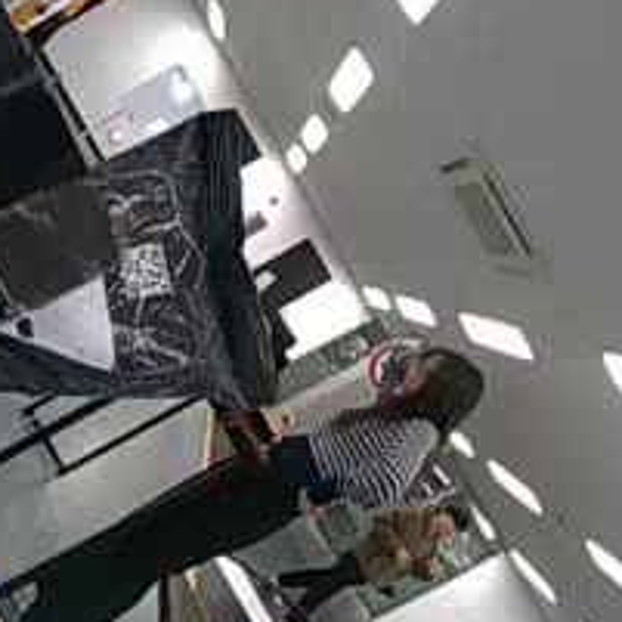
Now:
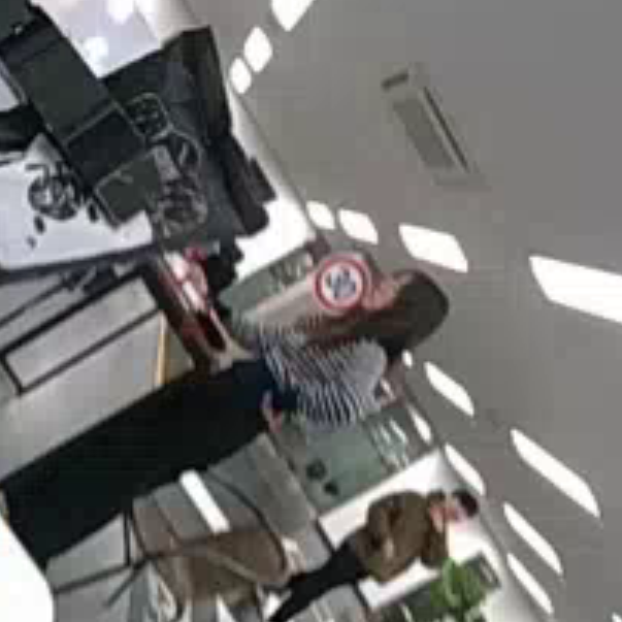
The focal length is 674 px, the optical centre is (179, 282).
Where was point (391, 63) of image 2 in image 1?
[454, 150]
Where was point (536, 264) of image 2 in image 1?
[610, 360]
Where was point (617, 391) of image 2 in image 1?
out of view
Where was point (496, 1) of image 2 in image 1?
[560, 89]
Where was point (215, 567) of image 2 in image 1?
out of view
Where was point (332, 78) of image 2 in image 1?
[389, 163]
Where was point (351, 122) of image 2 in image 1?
[408, 206]
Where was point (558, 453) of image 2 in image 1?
out of view
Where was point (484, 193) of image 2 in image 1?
[550, 282]
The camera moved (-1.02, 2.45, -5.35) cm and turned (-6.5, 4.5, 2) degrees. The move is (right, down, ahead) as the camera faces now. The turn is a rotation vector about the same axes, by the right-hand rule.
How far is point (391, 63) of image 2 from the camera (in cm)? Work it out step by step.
In image 1: (454, 150)
Lens distortion: small
Corrected for the turn = (454, 150) rotated by (6.5, -4.5, -2) degrees = (395, 65)
Parallax in x = 395 - 391 = 4 px, too small to triangulate
Depth ~ 427.5 cm
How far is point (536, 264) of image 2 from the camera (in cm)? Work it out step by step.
In image 1: (610, 360)
Lens distortion: small
Corrected for the turn = (610, 360) rotated by (6.5, -4.5, -2) degrees = (538, 268)
Parallax in y = 268 - 264 = 4 px, too small to triangulate
Depth ~ 388.4 cm
